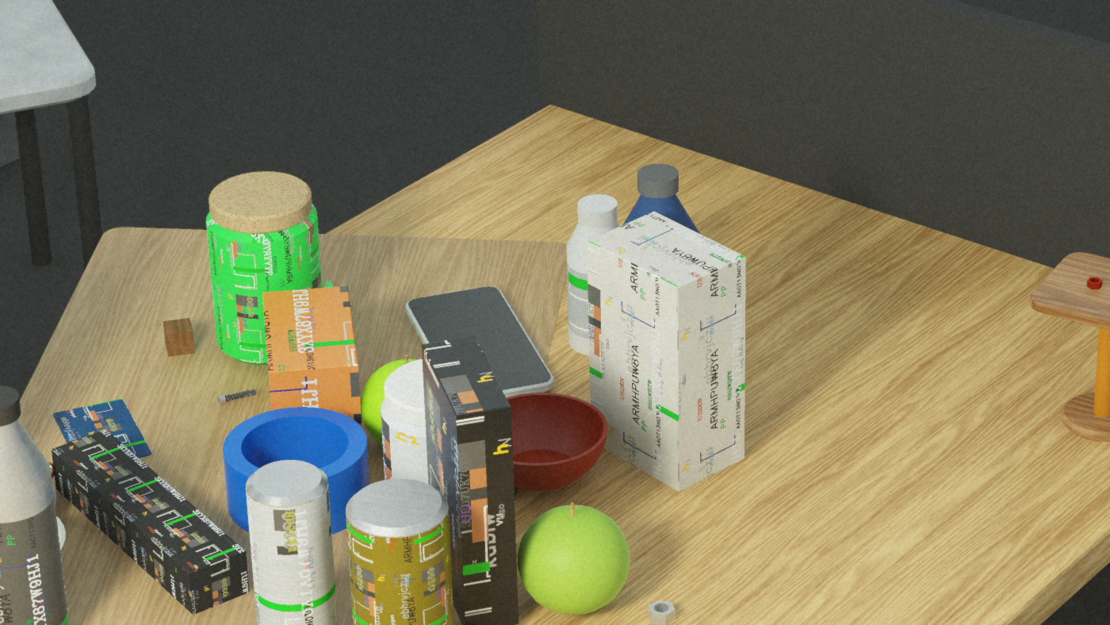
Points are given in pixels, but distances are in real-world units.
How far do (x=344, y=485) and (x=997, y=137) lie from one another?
63.9 cm

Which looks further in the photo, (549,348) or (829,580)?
(549,348)

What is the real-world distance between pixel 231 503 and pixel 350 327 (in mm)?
171

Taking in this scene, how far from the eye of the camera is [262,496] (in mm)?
2054

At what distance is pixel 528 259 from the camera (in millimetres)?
2598

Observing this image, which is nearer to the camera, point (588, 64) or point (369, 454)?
point (369, 454)

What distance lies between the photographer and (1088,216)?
99.40 inches

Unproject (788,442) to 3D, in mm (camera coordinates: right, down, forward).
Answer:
(171, 95, 2349)

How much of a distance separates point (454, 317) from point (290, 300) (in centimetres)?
16.1

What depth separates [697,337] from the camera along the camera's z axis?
2244 mm

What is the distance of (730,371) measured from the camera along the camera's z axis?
228.3cm

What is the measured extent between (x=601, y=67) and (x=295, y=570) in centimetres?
83.7

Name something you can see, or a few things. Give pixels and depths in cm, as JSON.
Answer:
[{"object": "box", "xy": [151, 522], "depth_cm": 220.9}]

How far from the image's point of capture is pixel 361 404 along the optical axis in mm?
2336

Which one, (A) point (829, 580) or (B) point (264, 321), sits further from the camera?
(B) point (264, 321)

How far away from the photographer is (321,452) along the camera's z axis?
7.591 feet

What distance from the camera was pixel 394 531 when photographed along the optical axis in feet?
6.69

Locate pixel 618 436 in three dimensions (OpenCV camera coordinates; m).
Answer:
(0.046, 0.090, 2.327)
